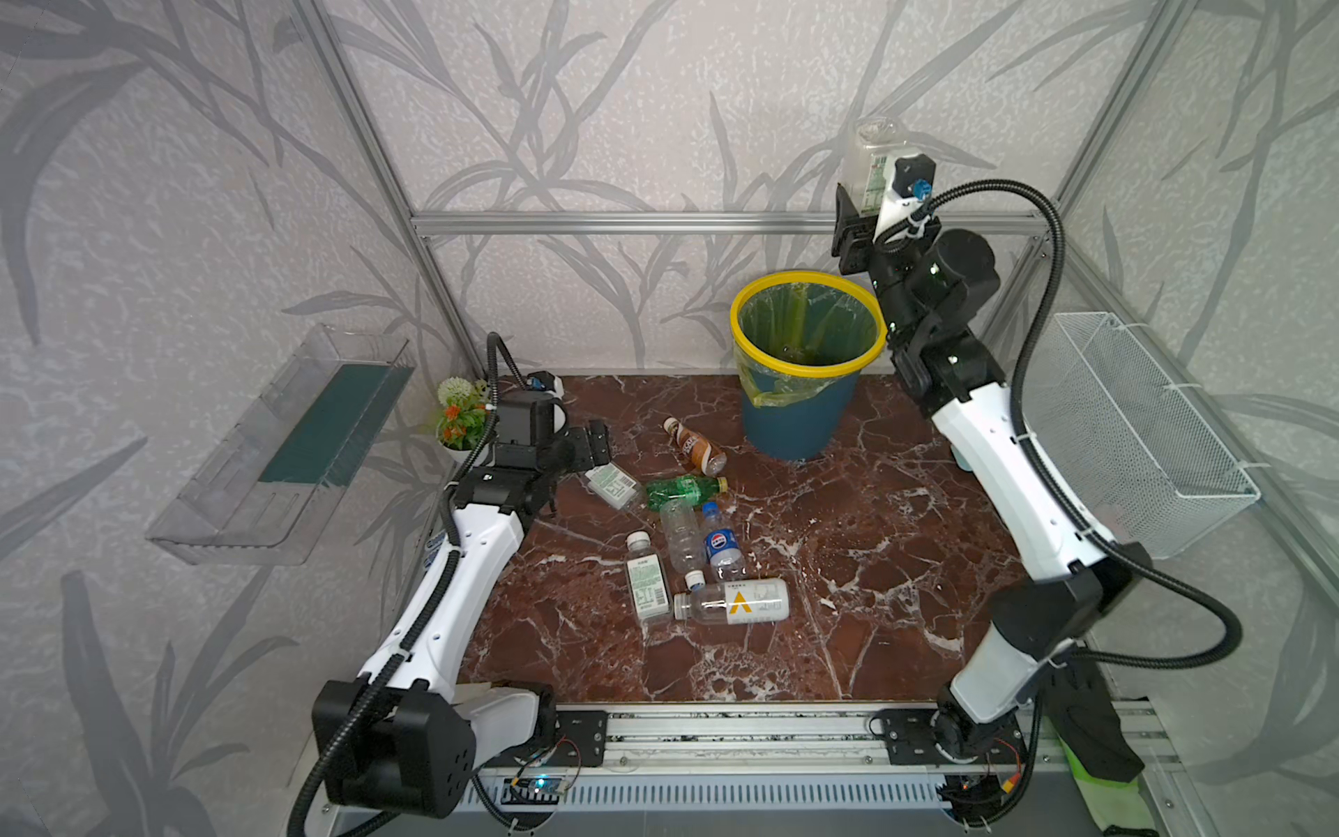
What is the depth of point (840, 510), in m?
1.007
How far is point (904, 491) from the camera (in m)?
1.037
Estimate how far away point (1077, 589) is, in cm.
43.0
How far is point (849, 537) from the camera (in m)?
0.963
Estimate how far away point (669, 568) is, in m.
0.898
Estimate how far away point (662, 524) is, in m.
0.957
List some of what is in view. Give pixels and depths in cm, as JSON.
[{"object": "clear Pepsi bottle blue cap", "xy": [727, 560], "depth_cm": 87.2}, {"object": "blue bin with yellow rim", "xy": [796, 409], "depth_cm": 89.2}, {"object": "brown Nescafe coffee bottle", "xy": [697, 455], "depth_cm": 102.5}, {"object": "black green work glove", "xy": [1089, 730], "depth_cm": 75.2}, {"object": "crushed green plastic bottle", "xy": [682, 488], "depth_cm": 99.4}, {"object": "clear unlabelled plastic bottle", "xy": [682, 522], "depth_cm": 92.8}]
